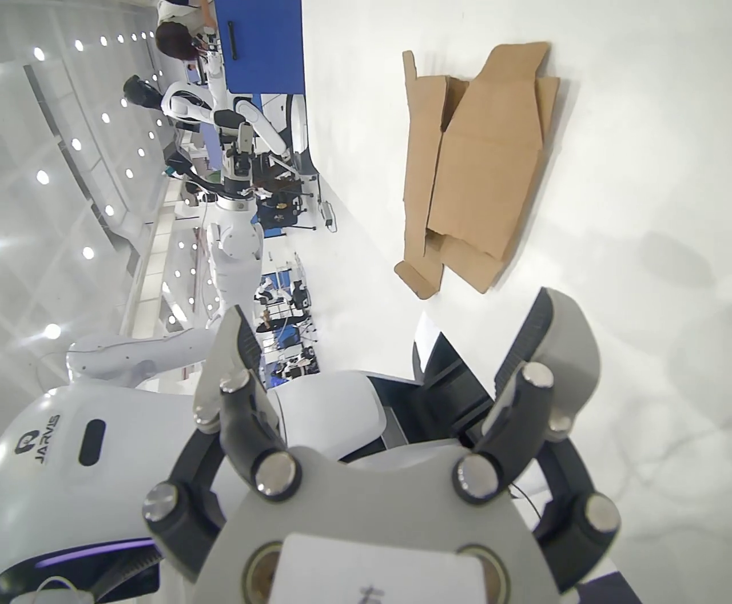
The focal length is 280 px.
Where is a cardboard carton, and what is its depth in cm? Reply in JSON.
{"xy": [478, 135], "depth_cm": 19.7}
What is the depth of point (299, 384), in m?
0.555
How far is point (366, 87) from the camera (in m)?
0.373
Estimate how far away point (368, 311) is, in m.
2.330
